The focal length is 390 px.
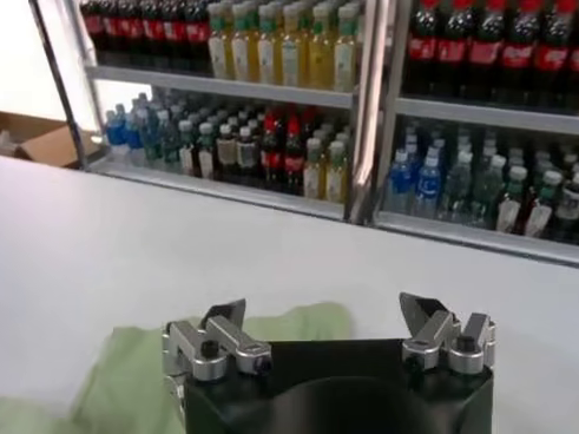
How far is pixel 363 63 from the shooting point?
86.3 centimetres

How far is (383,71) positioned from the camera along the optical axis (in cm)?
90.0

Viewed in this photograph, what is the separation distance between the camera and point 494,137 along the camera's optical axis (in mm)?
1089

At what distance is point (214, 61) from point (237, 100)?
287 millimetres

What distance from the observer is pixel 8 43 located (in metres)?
2.197

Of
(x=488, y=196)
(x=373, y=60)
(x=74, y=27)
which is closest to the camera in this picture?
(x=373, y=60)

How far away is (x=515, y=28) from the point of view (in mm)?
829

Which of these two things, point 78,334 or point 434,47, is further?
point 434,47

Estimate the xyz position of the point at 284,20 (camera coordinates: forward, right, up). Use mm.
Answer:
(1008, -10, 503)

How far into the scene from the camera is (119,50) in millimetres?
1226

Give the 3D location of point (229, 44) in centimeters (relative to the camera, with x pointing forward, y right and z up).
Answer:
(108.3, -16.2, 47.1)

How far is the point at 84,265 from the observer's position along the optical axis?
1.109 feet

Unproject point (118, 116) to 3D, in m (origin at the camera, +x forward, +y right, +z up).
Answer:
(1.365, -0.576, 0.341)

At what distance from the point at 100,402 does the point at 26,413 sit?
40 mm

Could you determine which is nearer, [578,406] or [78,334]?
[578,406]

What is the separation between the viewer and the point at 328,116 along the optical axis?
4.132 feet

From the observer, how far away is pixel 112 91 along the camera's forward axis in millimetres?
2110

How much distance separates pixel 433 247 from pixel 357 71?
704 millimetres

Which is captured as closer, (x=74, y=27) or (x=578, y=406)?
(x=578, y=406)

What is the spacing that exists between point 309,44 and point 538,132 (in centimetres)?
71.6

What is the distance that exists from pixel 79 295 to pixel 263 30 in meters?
0.911

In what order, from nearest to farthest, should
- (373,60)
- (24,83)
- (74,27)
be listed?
1. (373,60)
2. (74,27)
3. (24,83)

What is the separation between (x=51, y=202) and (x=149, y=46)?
2.976ft
